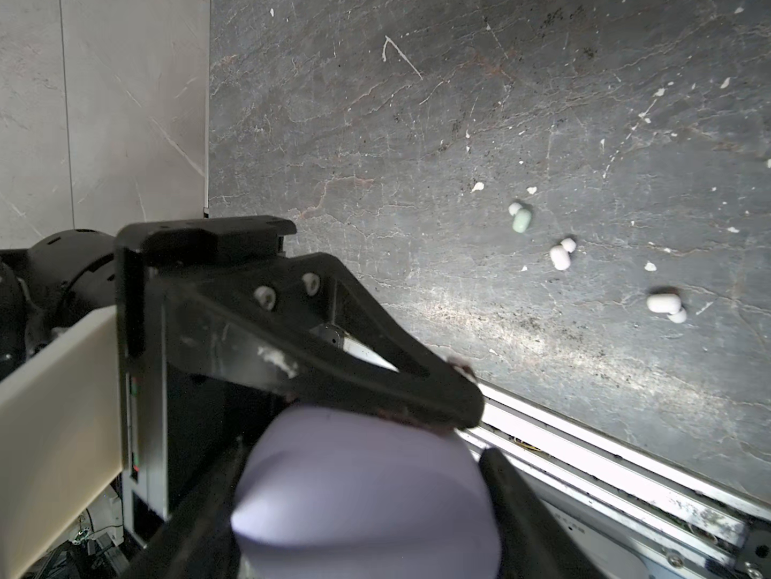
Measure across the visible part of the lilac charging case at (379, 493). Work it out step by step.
Actual size ≈ 5.5 cm
Opposite edges: (236, 493), (488, 493)
Apparent size = 488 - 236 = 252 px
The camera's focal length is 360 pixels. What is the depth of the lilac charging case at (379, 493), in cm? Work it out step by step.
Depth = focal length · actual size / apparent size = 360 · 5.5 / 252 = 7.9 cm
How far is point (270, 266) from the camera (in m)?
0.113
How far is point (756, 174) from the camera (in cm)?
26.1
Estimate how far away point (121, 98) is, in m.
0.586
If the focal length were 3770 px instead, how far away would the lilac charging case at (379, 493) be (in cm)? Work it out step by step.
Depth = focal length · actual size / apparent size = 3770 · 5.5 / 252 = 82.3 cm
